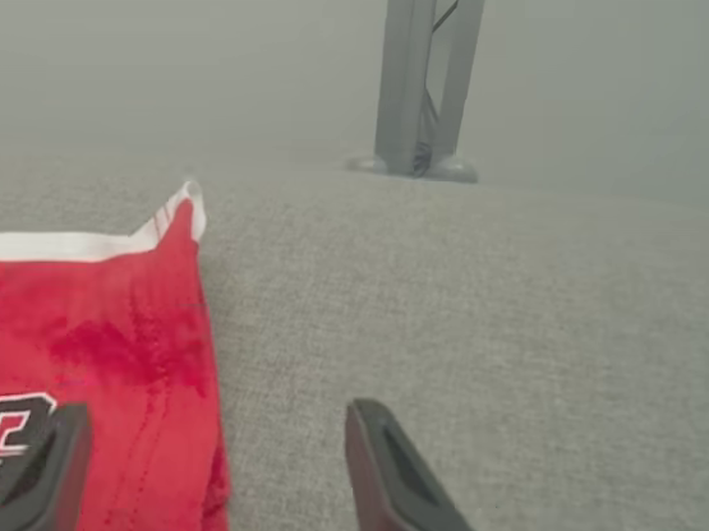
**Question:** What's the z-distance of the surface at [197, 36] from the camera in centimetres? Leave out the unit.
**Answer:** 55.1

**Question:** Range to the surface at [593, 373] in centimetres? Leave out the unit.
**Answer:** 17.3

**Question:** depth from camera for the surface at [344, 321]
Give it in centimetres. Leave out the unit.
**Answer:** 18.3

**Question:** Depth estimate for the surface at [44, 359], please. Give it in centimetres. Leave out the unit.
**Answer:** 14.7

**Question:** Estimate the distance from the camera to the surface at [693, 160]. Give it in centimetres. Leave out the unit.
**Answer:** 55.9

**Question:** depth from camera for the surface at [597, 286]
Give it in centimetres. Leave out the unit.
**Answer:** 21.2

